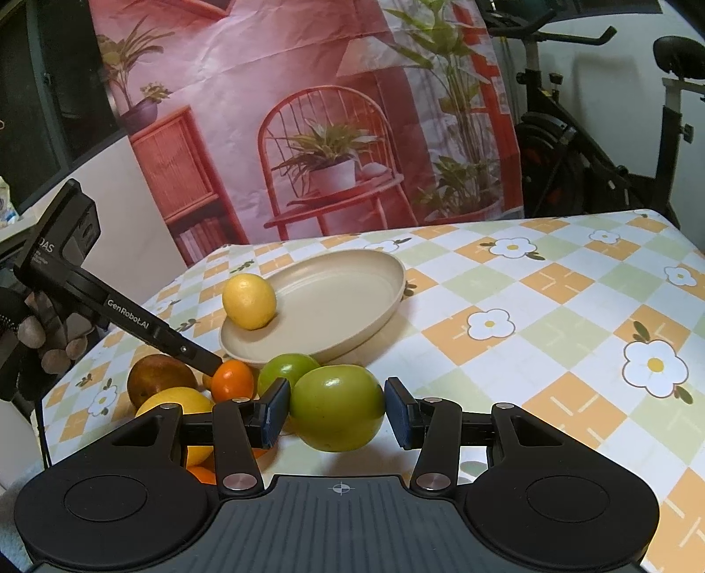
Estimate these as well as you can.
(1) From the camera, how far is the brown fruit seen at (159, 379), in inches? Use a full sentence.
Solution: Measured from the camera, the brown fruit seen at (159, 379) is 9.2 inches away.
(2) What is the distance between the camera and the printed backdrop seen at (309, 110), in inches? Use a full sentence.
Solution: The printed backdrop seen at (309, 110) lies at roughly 32.4 inches from the camera.
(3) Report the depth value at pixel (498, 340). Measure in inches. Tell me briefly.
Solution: By my estimate, pixel (498, 340) is 8.8 inches from the camera.
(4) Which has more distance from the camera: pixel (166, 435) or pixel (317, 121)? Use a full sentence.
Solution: In this photo, of pixel (317, 121) and pixel (166, 435), the more distant one is pixel (317, 121).
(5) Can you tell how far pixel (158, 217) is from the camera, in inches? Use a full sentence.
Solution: The distance between the camera and pixel (158, 217) comes out to 44.1 inches.
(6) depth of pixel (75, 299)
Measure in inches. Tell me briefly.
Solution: Pixel (75, 299) has a depth from the camera of 7.6 inches.
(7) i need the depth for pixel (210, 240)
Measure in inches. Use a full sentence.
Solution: From the viewpoint of this photo, pixel (210, 240) is 36.3 inches away.
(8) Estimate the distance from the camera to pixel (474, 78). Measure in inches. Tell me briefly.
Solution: The depth of pixel (474, 78) is 33.6 inches.
